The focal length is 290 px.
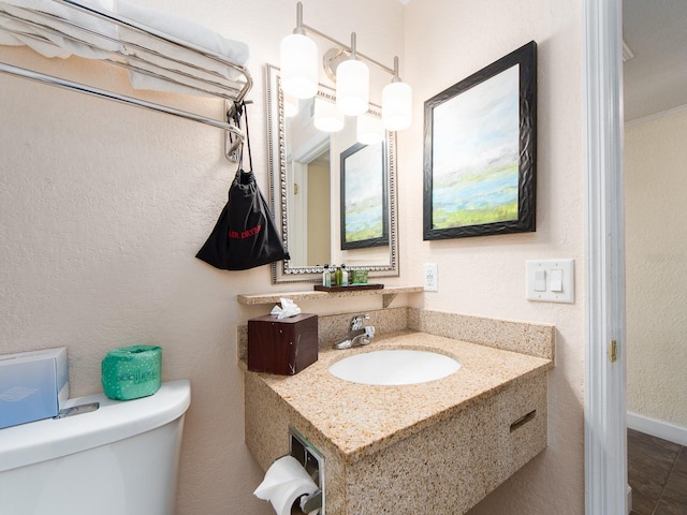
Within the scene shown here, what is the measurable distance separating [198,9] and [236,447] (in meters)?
1.36

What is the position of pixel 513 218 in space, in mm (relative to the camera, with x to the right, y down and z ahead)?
(547, -126, 947)

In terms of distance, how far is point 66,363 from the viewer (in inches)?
27.4

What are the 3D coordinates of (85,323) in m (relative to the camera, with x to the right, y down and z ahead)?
(-0.64, 0.16, 0.73)

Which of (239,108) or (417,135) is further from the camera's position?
(417,135)

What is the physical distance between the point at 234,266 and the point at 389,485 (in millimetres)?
662

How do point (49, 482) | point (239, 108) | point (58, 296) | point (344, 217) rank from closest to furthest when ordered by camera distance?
point (49, 482), point (58, 296), point (239, 108), point (344, 217)

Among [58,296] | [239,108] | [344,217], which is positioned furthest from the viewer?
[344,217]

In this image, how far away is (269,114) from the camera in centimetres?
99

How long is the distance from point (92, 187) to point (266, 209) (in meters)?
0.43

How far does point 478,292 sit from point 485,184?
0.38m

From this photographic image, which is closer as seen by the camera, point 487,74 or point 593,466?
point 593,466

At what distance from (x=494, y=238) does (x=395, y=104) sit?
0.63 meters

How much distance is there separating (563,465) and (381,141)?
1282 millimetres

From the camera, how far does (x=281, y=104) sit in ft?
3.34

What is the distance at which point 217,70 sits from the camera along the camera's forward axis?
2.64 feet

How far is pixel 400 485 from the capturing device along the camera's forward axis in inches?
20.8

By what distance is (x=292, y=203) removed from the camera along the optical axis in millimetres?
1038

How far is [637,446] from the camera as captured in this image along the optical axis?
1.79 meters

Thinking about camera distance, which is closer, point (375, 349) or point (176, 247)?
point (176, 247)

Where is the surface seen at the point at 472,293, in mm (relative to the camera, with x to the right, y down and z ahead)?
(478, 133, 1090)

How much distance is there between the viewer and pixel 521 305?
958mm

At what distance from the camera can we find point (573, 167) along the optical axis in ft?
2.79
